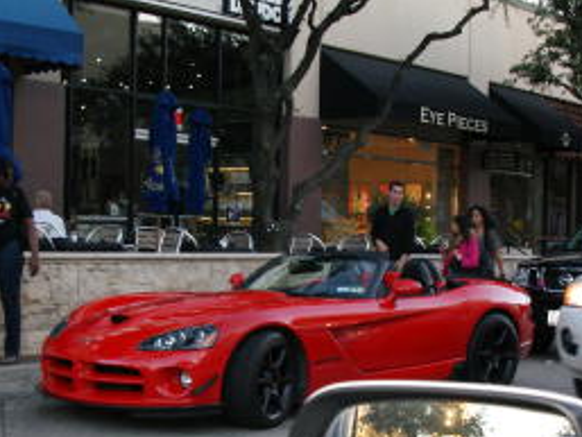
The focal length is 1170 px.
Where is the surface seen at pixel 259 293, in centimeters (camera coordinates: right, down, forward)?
(-24, 57, 886)

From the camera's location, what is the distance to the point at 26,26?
14901 mm

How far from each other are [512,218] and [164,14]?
36.6 ft

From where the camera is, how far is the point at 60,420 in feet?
27.8

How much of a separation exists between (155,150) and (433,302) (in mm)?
8369

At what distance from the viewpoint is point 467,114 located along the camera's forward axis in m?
22.3

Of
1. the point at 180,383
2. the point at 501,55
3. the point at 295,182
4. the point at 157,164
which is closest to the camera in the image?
the point at 180,383

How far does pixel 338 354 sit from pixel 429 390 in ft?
22.9

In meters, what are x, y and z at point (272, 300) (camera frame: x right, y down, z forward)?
(-0.13, 0.60, 8.57)

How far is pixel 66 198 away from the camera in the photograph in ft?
58.0

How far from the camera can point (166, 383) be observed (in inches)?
302

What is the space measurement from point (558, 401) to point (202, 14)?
18208mm

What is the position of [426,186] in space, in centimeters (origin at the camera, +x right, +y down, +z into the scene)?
(285, -65, 2454)

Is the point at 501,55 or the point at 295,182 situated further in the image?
the point at 501,55

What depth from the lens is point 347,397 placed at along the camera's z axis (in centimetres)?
165

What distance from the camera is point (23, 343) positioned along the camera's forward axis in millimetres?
11103

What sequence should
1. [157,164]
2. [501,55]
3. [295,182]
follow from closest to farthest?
[157,164] → [295,182] → [501,55]

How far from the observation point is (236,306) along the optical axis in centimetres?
825

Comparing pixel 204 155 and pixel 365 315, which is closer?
pixel 365 315

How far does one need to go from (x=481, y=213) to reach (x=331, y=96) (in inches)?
377

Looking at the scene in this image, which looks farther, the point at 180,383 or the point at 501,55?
the point at 501,55

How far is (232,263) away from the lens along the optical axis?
13347 mm

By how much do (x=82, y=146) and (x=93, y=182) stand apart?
623 mm
